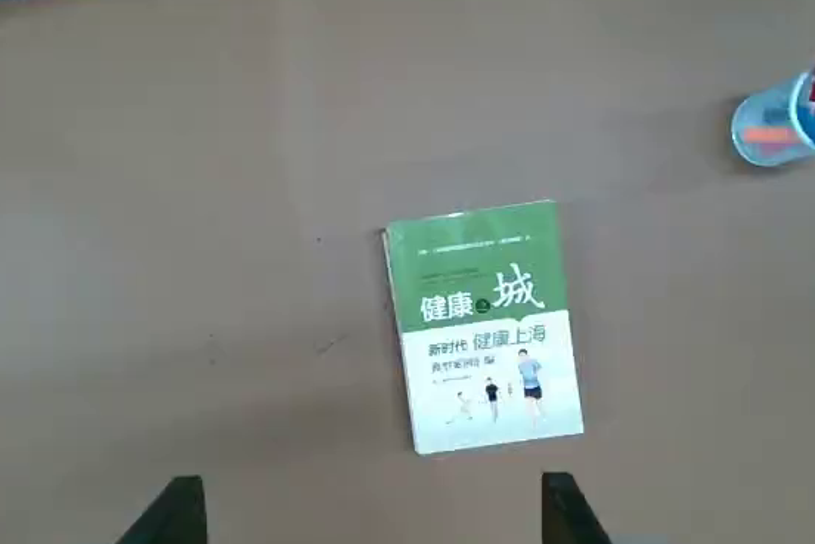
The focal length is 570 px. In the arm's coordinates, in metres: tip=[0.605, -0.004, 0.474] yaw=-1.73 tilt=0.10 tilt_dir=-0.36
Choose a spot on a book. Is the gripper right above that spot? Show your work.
Book: at (477, 277)
Spot straight below the gripper: (394, 320)
Offset right in the image ≈ 0.085 m
Offset up in the image ≈ 0.047 m
Image right, in the arm's axes = (cos(yaw), sin(yaw)) = (cos(-1.73), sin(-1.73)) = (-0.159, -0.987)
Image up, in the arm's axes = (-sin(yaw), cos(yaw)) = (0.987, -0.159)
Move = offset right × image right + offset up × image up = 0.085 × (-0.159, -0.987) + 0.047 × (0.987, -0.159) = (0.033, -0.091) m
New position = tip + move = (0.605, -0.004) + (0.033, -0.091) = (0.638, -0.095) m
Length of the move = √(0.033² + (-0.091)²) = 0.097 m
Lined up (within 0.02 m)? 0.097 ≥ 0.02, so no
